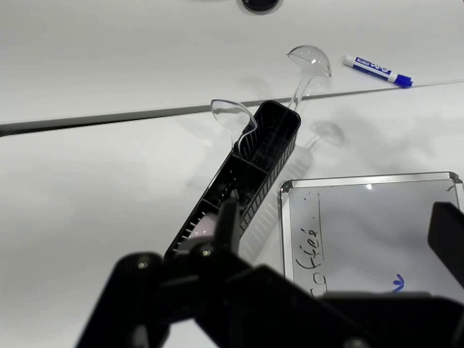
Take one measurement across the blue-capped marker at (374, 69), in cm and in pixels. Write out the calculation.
True span ≈ 12.5 cm
Opposite edges: (344, 58), (412, 84)
Span in pixels = √((412 - 344)² + (84 - 58)²) = 73 px
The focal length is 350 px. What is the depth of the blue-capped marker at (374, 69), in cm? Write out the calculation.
Depth = focal length × true span / span in pixels = 350 × 12.5 / 73 = 59.9 cm
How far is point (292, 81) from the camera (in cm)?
62.8
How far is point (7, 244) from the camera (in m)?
0.56
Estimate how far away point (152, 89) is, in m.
0.63
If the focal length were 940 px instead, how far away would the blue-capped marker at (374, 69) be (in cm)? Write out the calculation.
Depth = focal length × true span / span in pixels = 940 × 12.5 / 73 = 161.0 cm
